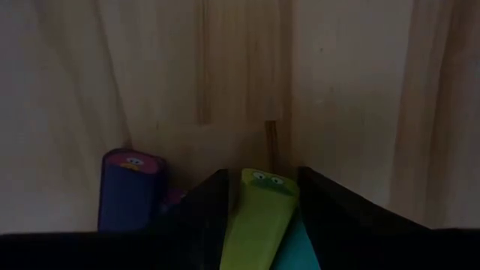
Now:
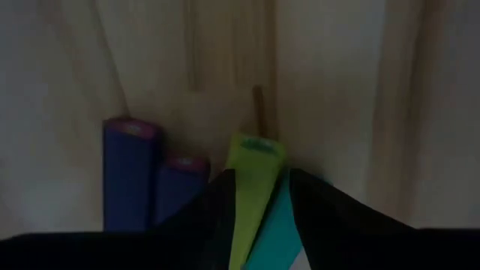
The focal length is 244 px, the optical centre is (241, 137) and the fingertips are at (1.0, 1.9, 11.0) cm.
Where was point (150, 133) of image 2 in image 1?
[153, 168]
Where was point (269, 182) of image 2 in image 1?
[283, 217]
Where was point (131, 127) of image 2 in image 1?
[133, 161]
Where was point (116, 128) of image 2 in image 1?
[116, 163]
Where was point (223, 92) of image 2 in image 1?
[233, 126]
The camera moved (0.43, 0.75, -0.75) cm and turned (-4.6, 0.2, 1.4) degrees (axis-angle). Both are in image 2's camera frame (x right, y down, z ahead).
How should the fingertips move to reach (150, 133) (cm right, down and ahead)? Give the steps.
Same point in image 1: (153, 168)
Lens distortion: small, but the parallax is too slight for a reliable depth
Depth by eye ~ 11.0 cm
Right of the camera = (x - centre x) * depth / focal length = (150 - 241) * 11.0 / 244 = -4.1 cm
Down from the camera = (y - centre y) * depth / focal length = (133 - 137) * 11.0 / 244 = -0.2 cm
Offset = (right, down, depth) - fingertips = (-4.1, -0.2, 11.0) - (1.0, 1.9, 11.0) = (-5.1, -2.1, 0.0) cm
Is that point where the fingertips would close? no
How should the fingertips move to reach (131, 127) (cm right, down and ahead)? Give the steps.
Same point in image 1: (133, 161)
Lens distortion: small
Corrected for the turn = (133, 161) rotated by (4.6, -0.2, -1.4) degrees = (133, 144)
Parallax in y = 144 - 127 = 17 px
Pixels from centre = 144 - 137 = 7 px
Depth = (focal length * move down - pixels from centre * move ahead) / parallax = (244 * 0.75 - 7 * (-0.75)) / 17 = (183 - (-5.25)) / 17 = 188.25 / 17 = 11.1 cm
Right of the camera = (x - centre x) * depth / focal length = (131 - 241) * 11.1 / 244 = -5.0 cm
Down from the camera = (y - centre y) * depth / focal length = (127 - 137) * 11.1 / 244 = -0.5 cm
Offset = (right, down, depth) - fingertips = (-5.0, -0.5, 11.1) - (1.0, 1.9, 11.0) = (-6.0, -2.4, 0.1) cm
Is that point where the fingertips would close? no
